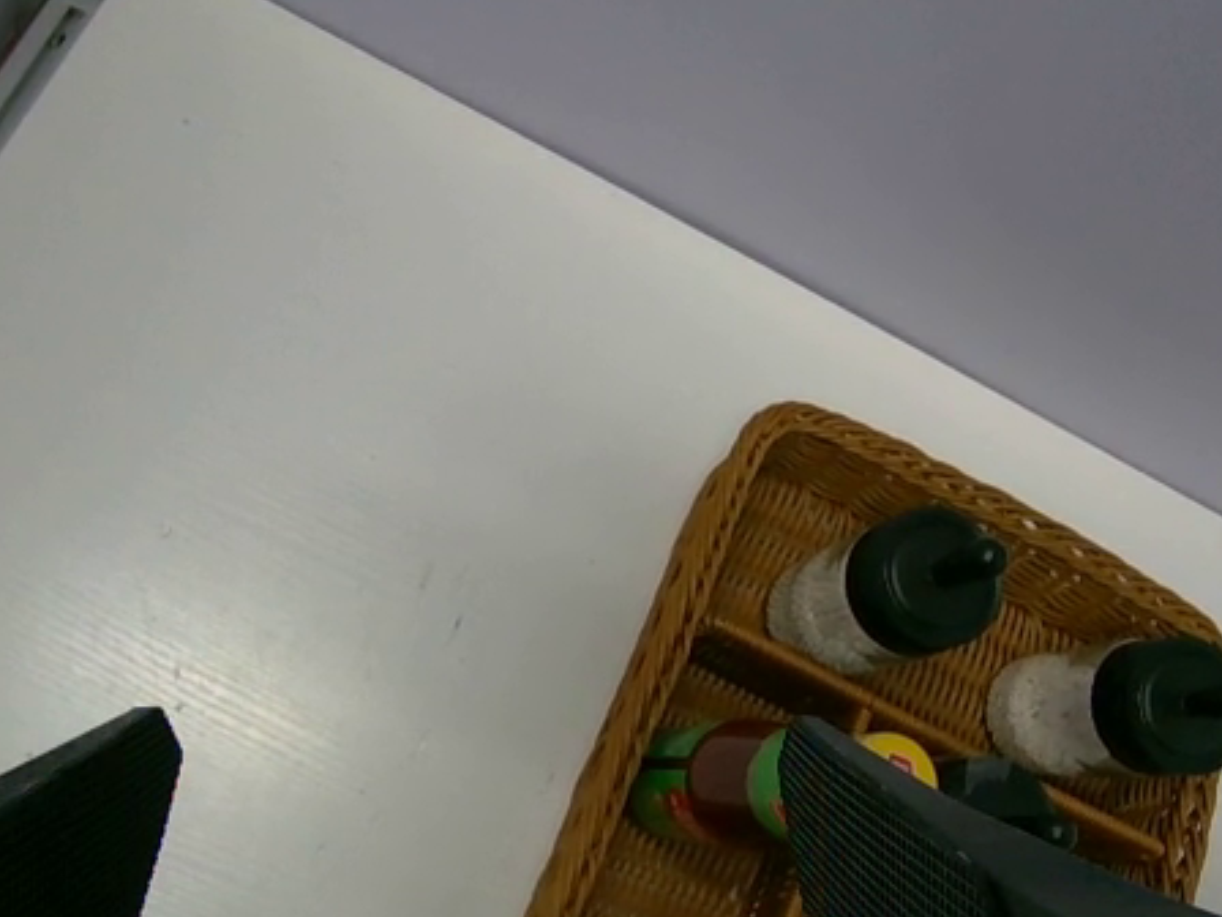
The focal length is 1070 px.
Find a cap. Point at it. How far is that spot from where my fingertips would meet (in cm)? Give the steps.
Where the fingertips would meet: at (471, 731), depth: about 14.9 cm
Cap: at (928, 571), depth: about 44.2 cm
Ahead = object depth - fingertip depth = 44.2 - 14.9 = 29.3 cm
Right of the fingertips: about 17.8 cm
Down from the fingertips: about -3.1 cm
Straight-line distance = sqrt(ahead^2 + right^2 + down^2) = sqrt(29.3^2 + 17.8^2 + (-3.1)^2) = 34.4 cm
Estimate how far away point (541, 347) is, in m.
0.554
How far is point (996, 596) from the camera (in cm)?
44.9
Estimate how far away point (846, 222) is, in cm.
54.5
